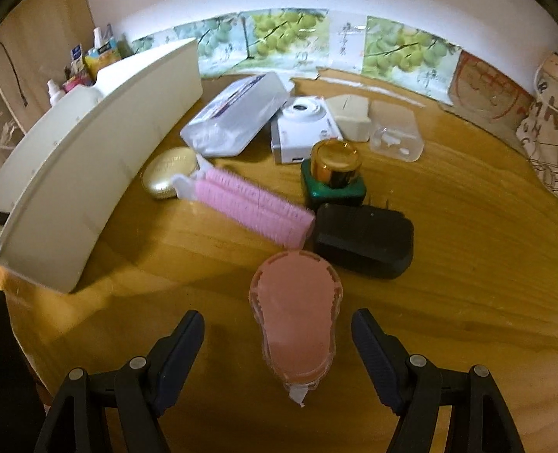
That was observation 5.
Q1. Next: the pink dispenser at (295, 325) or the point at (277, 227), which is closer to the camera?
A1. the pink dispenser at (295, 325)

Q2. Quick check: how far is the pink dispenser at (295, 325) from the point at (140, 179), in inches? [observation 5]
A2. about 7.5 inches

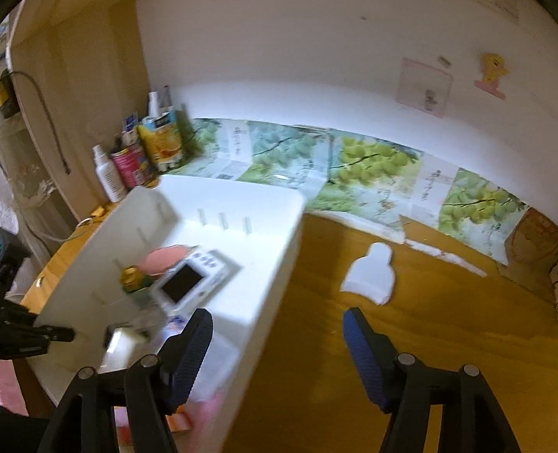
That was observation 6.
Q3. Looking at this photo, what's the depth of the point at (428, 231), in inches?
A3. about 13.2 inches

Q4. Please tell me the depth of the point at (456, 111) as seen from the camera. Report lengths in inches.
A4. about 9.4 inches

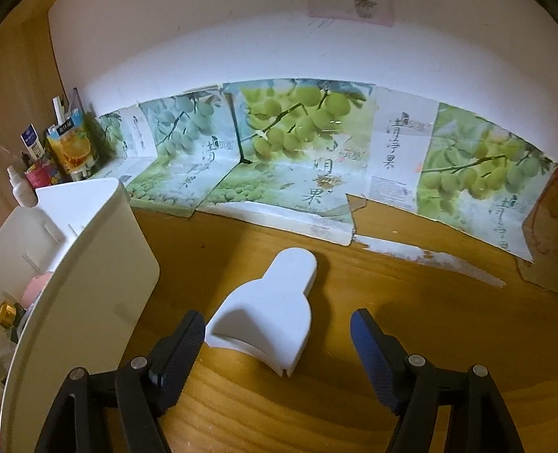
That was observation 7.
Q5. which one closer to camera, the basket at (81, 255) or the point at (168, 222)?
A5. the basket at (81, 255)

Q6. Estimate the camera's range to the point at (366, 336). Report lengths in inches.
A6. about 3.5 inches

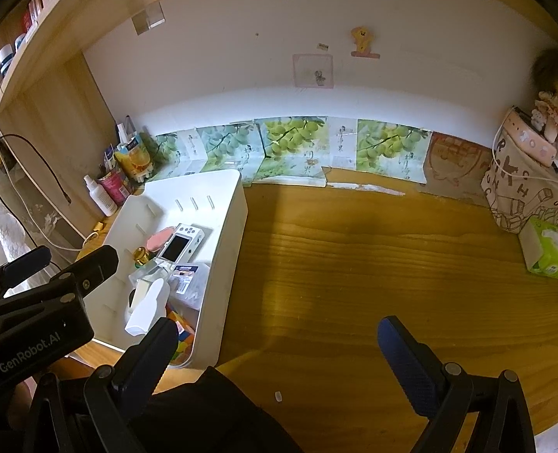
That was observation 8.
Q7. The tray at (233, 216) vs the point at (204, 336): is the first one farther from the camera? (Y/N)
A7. Y

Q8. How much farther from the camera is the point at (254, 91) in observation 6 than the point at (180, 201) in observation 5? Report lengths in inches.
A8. 7.7 inches

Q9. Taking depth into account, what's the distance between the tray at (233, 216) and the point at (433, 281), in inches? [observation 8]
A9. about 12.9 inches

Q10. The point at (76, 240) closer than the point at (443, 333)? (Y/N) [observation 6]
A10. N

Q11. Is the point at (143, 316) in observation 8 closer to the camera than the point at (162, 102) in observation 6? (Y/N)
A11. Y

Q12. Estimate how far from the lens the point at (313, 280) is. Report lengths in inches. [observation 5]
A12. about 4.8 inches

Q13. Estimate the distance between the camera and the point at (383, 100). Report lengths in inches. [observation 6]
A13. about 11.5 inches

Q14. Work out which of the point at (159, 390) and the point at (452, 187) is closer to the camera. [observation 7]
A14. the point at (159, 390)

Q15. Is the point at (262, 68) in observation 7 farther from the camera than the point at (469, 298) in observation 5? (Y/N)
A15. Y

